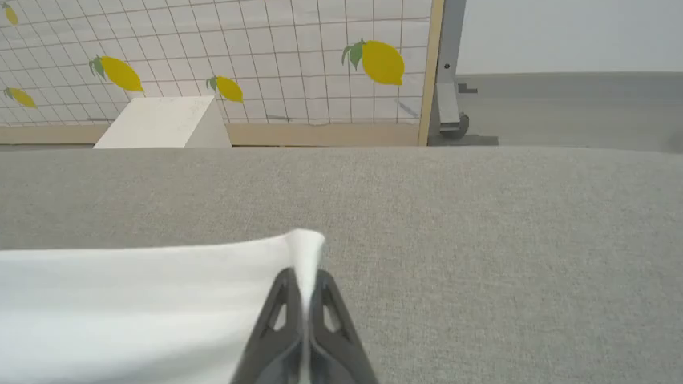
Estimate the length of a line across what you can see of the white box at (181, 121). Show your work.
Physical size ≈ 25.1 cm
Opposite edges: (114, 121), (223, 121)
Size in pixels = 223 − 114 = 109 px
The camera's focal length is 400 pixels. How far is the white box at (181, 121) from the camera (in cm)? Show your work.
Depth = focal length × physical size ÷ size in pixels = 400 × 25.1 ÷ 109 = 92.1 cm
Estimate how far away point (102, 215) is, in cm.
34.7
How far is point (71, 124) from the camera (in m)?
1.077
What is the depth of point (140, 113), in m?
0.912
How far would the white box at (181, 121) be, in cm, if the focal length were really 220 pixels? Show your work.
Depth = focal length × physical size ÷ size in pixels = 220 × 25.1 ÷ 109 = 50.7 cm
